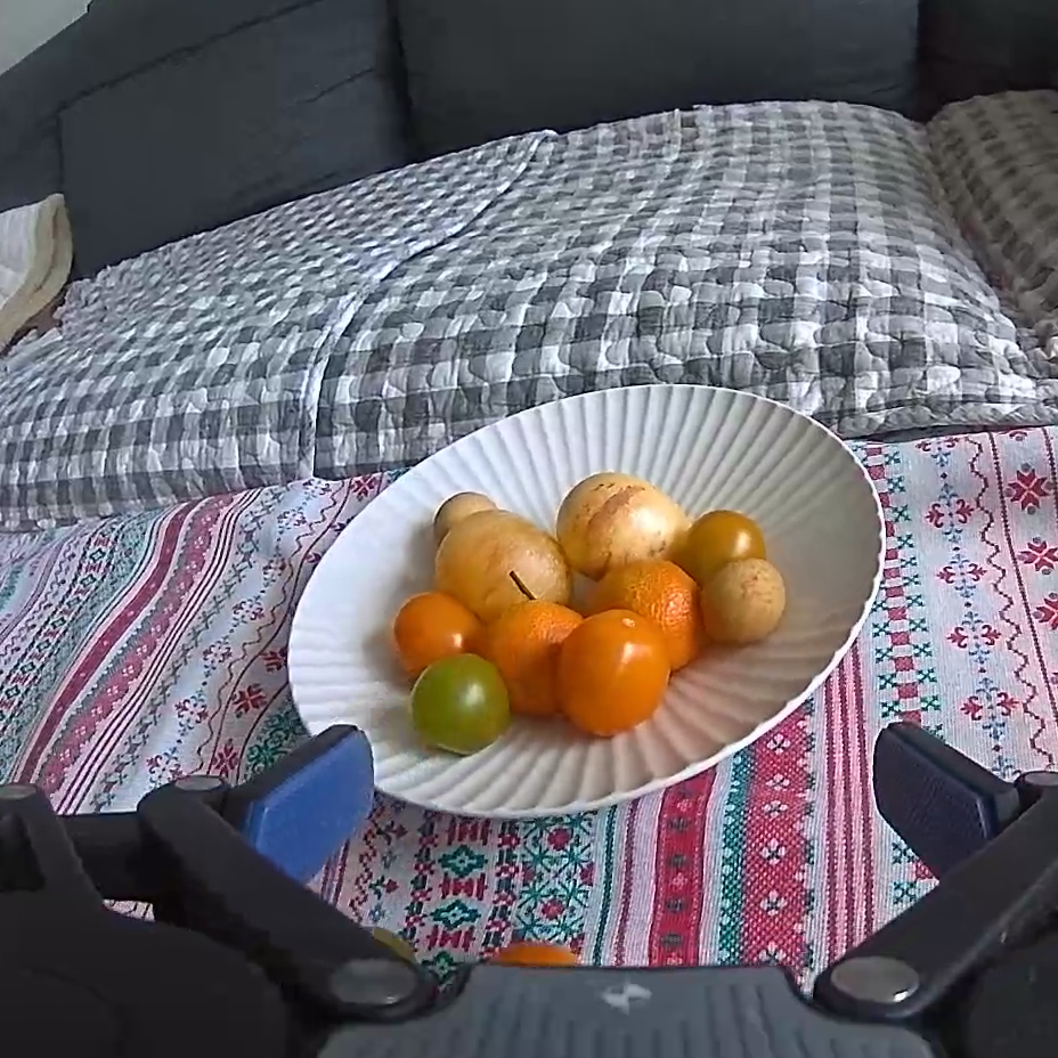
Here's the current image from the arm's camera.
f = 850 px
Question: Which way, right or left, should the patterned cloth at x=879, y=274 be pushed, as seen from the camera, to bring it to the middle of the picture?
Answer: left

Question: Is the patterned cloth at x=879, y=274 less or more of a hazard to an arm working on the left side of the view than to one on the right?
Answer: less

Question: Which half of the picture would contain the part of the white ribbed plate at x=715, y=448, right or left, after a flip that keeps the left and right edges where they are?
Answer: right

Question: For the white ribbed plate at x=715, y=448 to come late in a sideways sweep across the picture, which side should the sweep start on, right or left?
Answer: left

